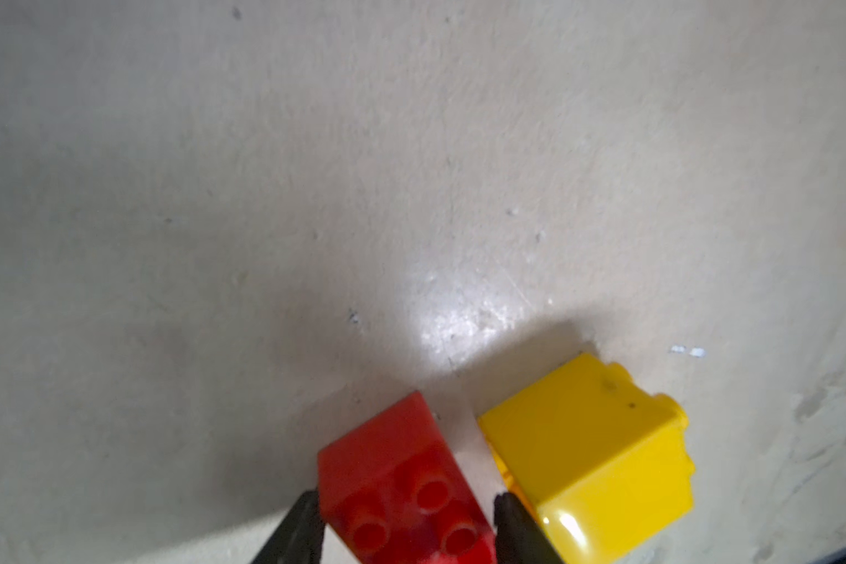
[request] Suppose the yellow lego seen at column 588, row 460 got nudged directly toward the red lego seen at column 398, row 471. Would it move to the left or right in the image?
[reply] left
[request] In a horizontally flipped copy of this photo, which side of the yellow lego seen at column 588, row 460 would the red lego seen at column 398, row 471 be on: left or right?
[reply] right
